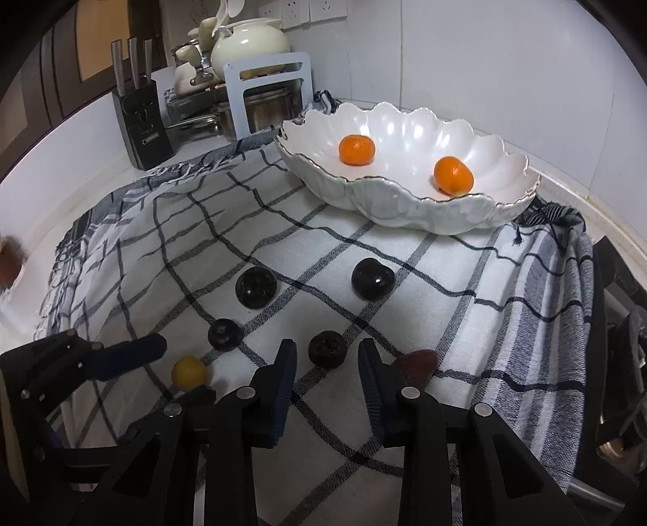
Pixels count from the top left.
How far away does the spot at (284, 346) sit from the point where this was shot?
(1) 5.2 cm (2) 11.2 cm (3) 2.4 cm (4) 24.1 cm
(2) 11.2 cm
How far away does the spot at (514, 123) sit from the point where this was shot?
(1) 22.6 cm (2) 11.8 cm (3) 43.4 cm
(1) 22.6 cm
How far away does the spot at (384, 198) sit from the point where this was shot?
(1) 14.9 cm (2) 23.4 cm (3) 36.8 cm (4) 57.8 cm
(1) 14.9 cm
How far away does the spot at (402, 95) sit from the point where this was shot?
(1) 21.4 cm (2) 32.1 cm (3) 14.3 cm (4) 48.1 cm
(2) 32.1 cm
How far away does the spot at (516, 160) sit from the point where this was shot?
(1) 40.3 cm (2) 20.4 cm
(2) 20.4 cm
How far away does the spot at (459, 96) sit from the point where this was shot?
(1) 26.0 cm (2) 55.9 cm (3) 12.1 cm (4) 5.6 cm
(1) 26.0 cm
